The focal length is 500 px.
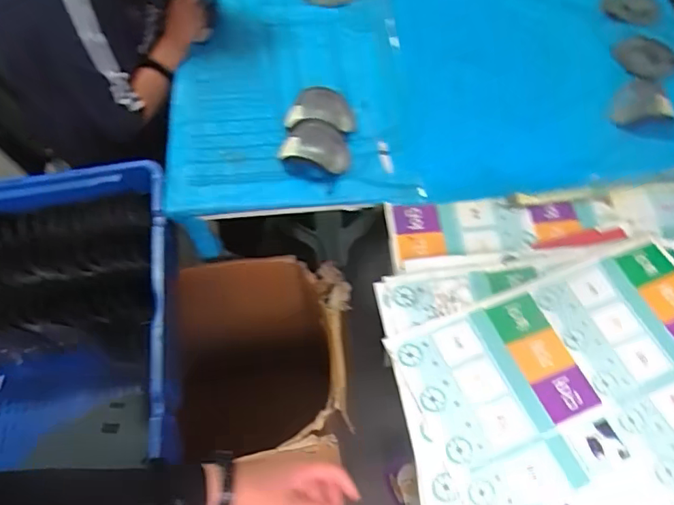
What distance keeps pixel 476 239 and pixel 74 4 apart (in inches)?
37.16

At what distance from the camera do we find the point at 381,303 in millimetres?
861

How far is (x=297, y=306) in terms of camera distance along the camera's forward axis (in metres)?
1.23

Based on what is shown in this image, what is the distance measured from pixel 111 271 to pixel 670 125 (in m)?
1.23

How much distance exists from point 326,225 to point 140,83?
69.9cm

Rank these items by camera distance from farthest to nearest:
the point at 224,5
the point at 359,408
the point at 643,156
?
1. the point at 359,408
2. the point at 224,5
3. the point at 643,156

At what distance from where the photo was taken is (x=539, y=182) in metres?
1.25

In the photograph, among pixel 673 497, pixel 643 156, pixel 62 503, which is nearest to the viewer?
pixel 62 503

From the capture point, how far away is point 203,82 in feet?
4.17

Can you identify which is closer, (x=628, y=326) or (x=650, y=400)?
(x=650, y=400)

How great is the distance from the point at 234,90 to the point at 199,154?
20.0 centimetres

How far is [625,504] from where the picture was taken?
25.53 inches

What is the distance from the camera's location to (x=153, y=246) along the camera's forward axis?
0.98 metres

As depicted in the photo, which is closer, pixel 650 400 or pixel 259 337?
pixel 650 400

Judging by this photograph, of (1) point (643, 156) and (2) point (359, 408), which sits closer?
(1) point (643, 156)

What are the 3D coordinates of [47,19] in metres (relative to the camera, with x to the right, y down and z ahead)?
(-0.632, -0.501, 1.241)

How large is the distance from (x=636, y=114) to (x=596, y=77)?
0.406ft

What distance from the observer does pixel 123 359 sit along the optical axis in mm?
875

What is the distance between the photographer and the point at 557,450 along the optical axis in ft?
2.27

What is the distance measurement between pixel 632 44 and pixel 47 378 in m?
1.55

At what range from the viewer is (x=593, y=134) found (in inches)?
46.43

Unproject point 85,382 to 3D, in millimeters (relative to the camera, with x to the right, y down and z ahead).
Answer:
(-493, 262, 1004)

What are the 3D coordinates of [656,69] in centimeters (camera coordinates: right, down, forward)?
(79.1, -44.4, 126.4)
